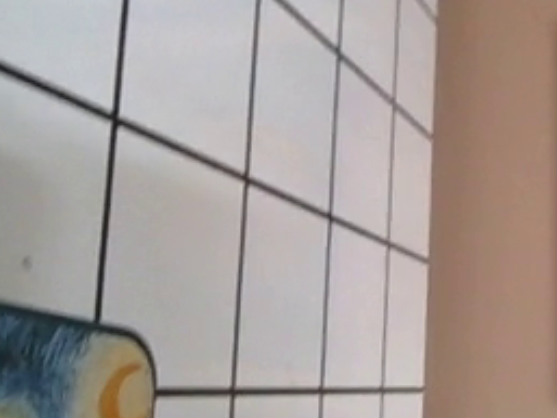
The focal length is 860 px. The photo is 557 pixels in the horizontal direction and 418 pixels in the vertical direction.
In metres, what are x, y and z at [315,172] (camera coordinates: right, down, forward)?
(0.022, -0.020, 0.484)

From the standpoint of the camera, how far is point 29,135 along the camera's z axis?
28.7 centimetres

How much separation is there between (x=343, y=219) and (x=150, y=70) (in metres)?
0.201

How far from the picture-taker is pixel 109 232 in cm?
32.2

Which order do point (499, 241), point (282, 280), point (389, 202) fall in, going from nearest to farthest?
point (282, 280)
point (389, 202)
point (499, 241)

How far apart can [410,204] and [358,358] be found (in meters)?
0.149

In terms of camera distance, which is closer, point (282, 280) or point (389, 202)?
point (282, 280)

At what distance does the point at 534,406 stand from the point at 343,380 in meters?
0.231

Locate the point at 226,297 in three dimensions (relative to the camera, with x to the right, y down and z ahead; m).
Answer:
(-0.023, 0.041, 0.394)

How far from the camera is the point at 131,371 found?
0.676ft

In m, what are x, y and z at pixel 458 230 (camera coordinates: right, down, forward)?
(0.151, 0.018, 0.706)

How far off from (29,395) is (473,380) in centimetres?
56.3

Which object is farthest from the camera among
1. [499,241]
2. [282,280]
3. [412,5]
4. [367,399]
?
[499,241]

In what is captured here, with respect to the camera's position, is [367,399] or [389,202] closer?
[367,399]

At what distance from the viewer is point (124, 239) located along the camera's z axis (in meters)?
0.329

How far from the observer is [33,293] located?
0.286 m

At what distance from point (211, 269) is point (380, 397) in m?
0.231

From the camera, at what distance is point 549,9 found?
726mm

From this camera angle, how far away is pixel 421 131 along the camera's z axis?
661 millimetres

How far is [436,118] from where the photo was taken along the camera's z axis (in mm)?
718

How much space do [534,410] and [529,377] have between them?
0.026 m

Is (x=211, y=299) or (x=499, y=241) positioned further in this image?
(x=499, y=241)

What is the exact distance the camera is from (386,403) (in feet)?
1.884
